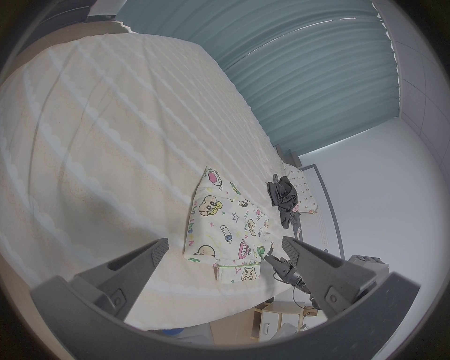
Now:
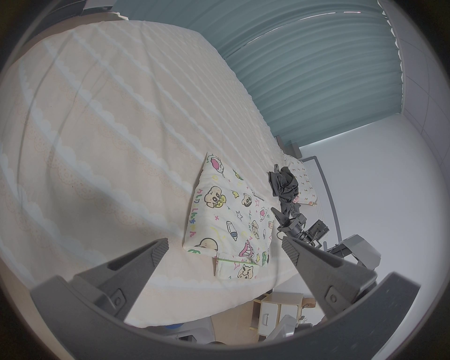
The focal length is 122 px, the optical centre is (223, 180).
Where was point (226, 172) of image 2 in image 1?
[224, 185]
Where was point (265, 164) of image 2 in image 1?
[264, 175]
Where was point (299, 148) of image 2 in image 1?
[299, 156]
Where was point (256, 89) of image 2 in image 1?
[255, 100]
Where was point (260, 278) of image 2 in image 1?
[258, 287]
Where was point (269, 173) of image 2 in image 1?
[268, 183]
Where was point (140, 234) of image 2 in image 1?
[144, 243]
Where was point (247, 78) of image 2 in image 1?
[246, 90]
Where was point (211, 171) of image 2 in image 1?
[207, 184]
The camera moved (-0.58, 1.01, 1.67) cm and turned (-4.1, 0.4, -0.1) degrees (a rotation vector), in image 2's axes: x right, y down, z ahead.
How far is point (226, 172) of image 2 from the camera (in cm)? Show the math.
Match in image 1: (224, 185)
Lens distortion: small
With the camera's turn undone = (224, 185) rotated by (4.1, -0.4, 0.1) degrees = (223, 176)
Disparity in y = 176 − 172 = 4 px, too small to triangulate
Depth ≈ 27.3 cm
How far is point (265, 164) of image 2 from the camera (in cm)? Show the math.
Match in image 1: (264, 175)
Lens distortion: small
With the camera's turn undone = (264, 175) rotated by (4.1, -0.4, 0.1) degrees = (263, 166)
Disparity in x = 263 − 265 = -2 px, too small to triangulate
Depth ≈ 65.9 cm
